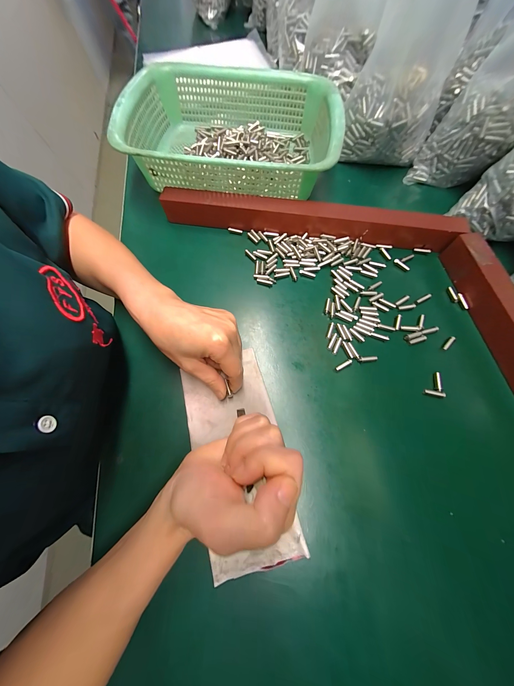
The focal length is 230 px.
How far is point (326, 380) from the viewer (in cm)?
25.7

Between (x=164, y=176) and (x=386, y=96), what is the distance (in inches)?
12.49

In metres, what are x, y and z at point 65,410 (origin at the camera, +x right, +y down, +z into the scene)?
(-0.130, 0.046, 0.154)

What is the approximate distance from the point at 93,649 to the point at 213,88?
2.070 feet

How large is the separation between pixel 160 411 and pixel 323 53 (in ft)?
1.80

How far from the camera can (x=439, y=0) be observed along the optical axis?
256 millimetres

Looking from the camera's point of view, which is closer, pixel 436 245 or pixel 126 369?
pixel 126 369

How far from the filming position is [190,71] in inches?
13.75

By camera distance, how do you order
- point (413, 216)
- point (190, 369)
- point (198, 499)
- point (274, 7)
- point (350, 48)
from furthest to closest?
point (274, 7), point (350, 48), point (413, 216), point (190, 369), point (198, 499)

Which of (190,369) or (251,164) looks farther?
(251,164)

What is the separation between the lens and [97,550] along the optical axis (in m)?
0.19

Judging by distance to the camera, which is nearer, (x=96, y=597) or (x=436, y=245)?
(x=96, y=597)

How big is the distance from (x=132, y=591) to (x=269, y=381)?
0.18 metres

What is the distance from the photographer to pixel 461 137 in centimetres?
30.4

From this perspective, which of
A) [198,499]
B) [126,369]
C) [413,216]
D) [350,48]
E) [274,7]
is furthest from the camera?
[274,7]

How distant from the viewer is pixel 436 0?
0.26 meters

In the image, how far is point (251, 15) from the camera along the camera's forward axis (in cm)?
54.2

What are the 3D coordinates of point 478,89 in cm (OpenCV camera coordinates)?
(27.7, -31.6, 28.4)

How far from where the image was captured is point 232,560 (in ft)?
0.64

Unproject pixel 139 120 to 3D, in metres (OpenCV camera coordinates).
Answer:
(-0.166, -0.314, 0.322)

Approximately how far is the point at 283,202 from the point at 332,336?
7.46 inches

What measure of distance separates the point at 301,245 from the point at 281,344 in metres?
0.15

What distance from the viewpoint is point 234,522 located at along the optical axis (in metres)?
0.11
